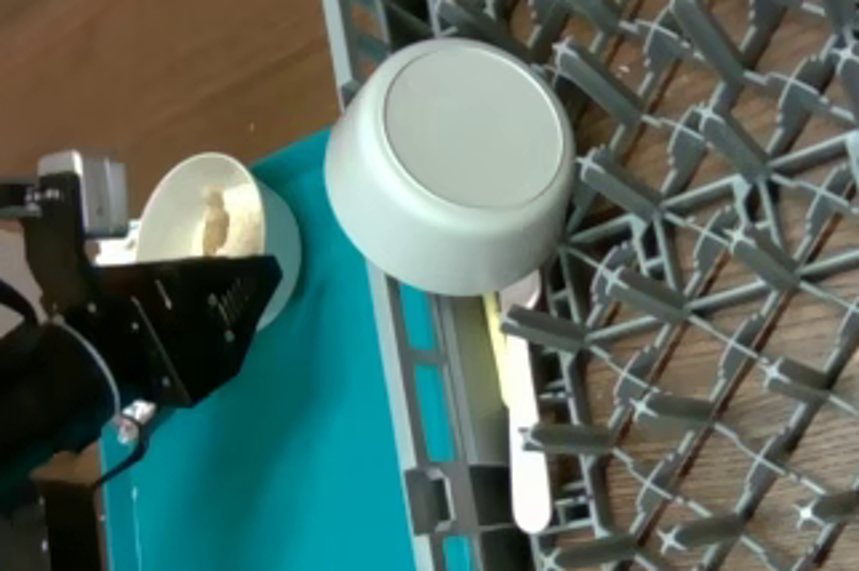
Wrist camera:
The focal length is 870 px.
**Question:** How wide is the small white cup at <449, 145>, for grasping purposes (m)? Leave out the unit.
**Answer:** 0.107

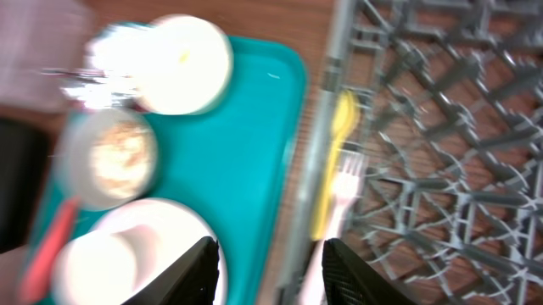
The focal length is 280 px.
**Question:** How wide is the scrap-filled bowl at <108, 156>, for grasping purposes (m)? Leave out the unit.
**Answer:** 0.114

